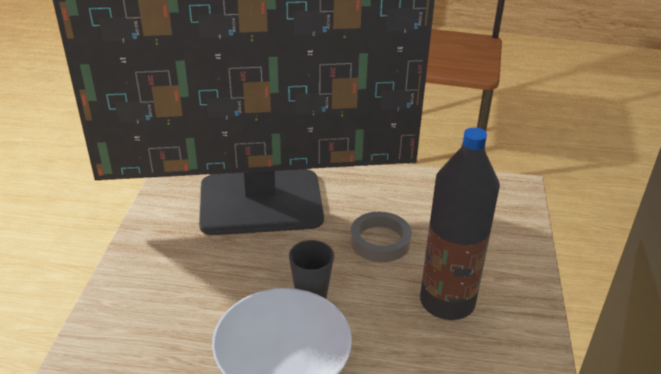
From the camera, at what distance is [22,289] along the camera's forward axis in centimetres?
238.2

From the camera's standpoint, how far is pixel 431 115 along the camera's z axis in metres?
3.295

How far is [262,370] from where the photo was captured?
3.286 ft

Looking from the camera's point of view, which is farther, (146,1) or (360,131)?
(360,131)

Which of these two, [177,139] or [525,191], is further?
[525,191]

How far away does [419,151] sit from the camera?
306.3cm

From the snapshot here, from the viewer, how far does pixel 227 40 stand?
1.098 metres

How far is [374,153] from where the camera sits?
1.262m

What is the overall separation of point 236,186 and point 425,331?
1.520 feet

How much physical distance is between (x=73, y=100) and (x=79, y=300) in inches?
96.66

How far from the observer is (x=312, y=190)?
4.330 feet

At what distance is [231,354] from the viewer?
1.007 m

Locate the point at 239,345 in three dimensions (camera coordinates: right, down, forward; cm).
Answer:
(-13.1, 22.8, 102.6)

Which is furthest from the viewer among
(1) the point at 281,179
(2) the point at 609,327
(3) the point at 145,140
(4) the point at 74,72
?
(2) the point at 609,327

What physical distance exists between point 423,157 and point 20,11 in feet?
8.565

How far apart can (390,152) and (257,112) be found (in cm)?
24.9

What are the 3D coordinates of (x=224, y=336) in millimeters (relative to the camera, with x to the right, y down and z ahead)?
(-151, 212, 1014)
